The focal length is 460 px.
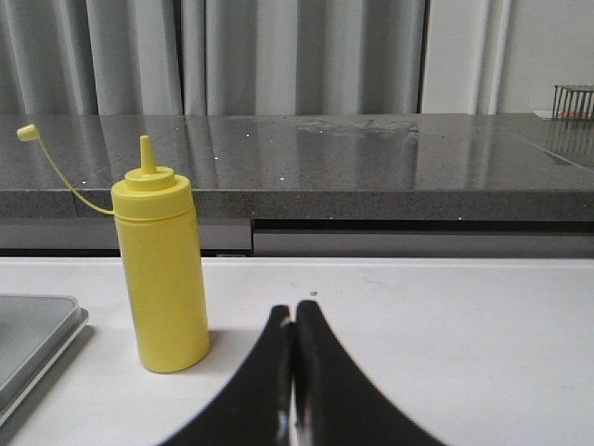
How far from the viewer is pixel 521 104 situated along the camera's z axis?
1121 millimetres

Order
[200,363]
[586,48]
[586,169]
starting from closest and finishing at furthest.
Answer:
[200,363] → [586,169] → [586,48]

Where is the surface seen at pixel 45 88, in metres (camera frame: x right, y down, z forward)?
(-0.641, -0.317, 1.187)

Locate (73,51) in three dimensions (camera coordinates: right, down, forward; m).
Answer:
(-0.538, -0.392, 1.126)

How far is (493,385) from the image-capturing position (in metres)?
0.38

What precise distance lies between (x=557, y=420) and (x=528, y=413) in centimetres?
2.0

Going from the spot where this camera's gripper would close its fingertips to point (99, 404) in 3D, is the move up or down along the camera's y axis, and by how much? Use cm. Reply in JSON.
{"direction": "down", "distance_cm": 12.2}

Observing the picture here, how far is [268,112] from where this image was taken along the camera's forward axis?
1207 millimetres

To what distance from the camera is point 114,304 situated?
0.51m

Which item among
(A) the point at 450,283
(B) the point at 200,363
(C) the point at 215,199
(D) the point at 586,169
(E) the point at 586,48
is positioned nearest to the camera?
(B) the point at 200,363

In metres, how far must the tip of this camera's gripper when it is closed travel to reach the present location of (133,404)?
0.31

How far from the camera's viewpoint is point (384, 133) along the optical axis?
35.70 inches

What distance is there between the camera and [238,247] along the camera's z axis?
628mm

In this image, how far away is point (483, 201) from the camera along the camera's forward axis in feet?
1.84

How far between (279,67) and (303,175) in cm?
59.8

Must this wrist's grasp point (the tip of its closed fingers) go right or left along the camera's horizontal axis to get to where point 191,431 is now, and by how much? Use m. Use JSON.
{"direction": "left", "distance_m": 0.017}

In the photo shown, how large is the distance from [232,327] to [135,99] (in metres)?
0.91

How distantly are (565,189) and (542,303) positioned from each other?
15.3 centimetres

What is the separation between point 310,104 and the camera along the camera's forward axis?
119.1 centimetres

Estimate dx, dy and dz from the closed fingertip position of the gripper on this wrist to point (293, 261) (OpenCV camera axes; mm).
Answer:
(-3, 33, 484)

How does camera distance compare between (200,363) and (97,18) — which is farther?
(97,18)

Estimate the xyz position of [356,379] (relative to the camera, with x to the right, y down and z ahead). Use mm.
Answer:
(11, 29, 79)

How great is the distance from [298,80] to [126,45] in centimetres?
43.9

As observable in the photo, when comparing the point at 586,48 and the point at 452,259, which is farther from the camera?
the point at 586,48

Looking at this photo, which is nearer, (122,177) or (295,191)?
(295,191)

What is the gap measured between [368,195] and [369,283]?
0.356 feet

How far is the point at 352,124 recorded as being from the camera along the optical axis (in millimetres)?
1014
